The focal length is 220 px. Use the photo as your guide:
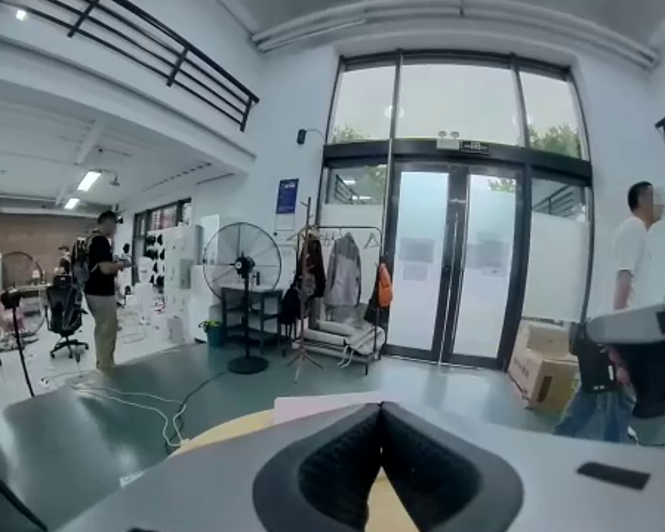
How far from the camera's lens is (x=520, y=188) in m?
1.976

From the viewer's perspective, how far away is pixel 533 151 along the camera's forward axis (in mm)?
1877

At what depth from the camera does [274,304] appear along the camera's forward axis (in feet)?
9.022

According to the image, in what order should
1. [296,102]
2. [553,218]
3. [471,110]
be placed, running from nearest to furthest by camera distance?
[553,218]
[471,110]
[296,102]

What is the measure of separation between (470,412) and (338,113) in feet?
12.589

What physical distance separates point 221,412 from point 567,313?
3.579 metres

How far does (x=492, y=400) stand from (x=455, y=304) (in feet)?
3.654

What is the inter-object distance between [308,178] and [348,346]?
2035 mm

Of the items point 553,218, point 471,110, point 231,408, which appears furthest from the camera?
point 471,110

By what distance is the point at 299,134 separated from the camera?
274.8cm

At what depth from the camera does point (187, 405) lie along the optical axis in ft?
4.555

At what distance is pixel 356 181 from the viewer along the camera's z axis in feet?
9.245

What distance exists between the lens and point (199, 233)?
9.641 ft

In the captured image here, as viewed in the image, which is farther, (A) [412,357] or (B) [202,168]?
(B) [202,168]

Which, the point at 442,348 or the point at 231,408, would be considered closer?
the point at 231,408

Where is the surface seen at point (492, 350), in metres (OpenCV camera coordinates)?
(1.809, 0.943, 2.004)

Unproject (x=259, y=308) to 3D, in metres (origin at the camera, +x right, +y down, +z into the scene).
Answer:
(-0.889, 0.503, 2.684)

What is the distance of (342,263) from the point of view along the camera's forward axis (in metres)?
2.326

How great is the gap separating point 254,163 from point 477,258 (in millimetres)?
3162

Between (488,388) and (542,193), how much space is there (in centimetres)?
233.4

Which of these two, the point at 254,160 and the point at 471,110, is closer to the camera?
the point at 471,110

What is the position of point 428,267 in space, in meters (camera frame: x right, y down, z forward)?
(1.079, -0.002, 2.366)

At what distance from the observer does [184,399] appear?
1.456 m
